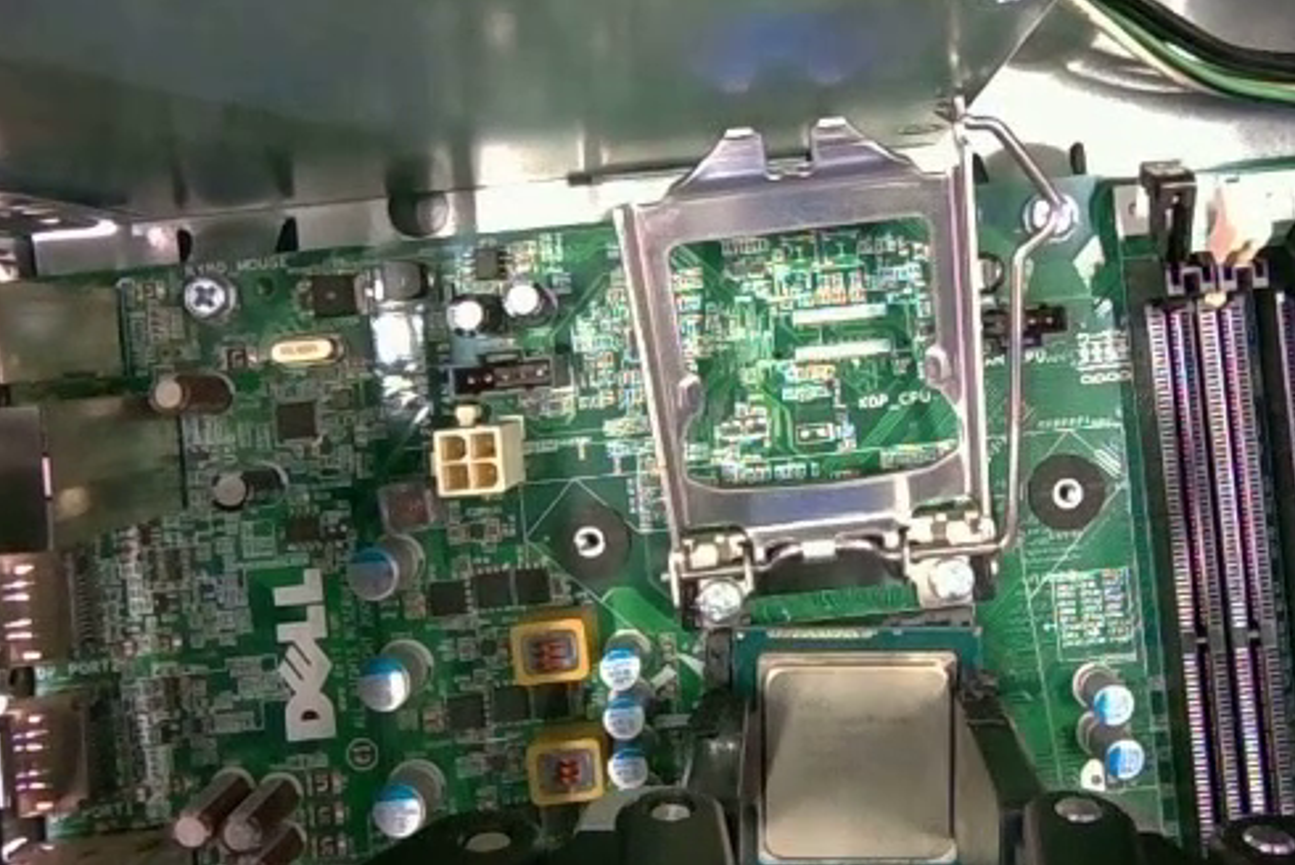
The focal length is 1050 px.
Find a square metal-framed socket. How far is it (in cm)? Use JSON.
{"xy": [730, 533], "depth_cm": 16.0}
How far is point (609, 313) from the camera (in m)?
0.165
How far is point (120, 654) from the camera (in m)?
0.163
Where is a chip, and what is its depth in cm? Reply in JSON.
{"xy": [297, 416], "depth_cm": 16.3}
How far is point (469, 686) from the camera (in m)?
0.164
